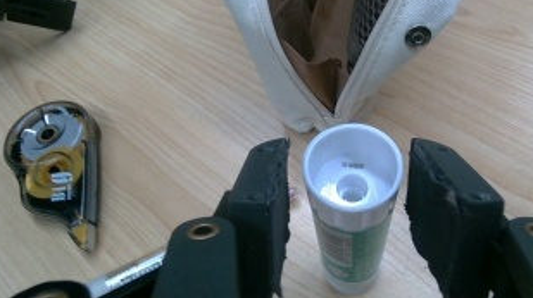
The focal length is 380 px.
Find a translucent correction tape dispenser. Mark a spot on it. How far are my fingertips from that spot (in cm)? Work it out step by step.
Where the fingertips would meet: pixel (347, 168), depth ≈ 11.2 cm
Translucent correction tape dispenser: pixel (50, 166), depth ≈ 20.2 cm
Ahead = object depth − fingertip depth = 20.2 − 11.2 = 9.0 cm
Right of the fingertips ≈ -15.4 cm
Down from the fingertips ≈ 0.4 cm
Straight-line distance = √(ahead² + right² + down²) = √(9.0² + (-15.4)² + 0.4²) = 17.8 cm
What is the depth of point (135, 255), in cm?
18.6
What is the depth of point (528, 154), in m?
0.198
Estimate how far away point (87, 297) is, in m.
0.057
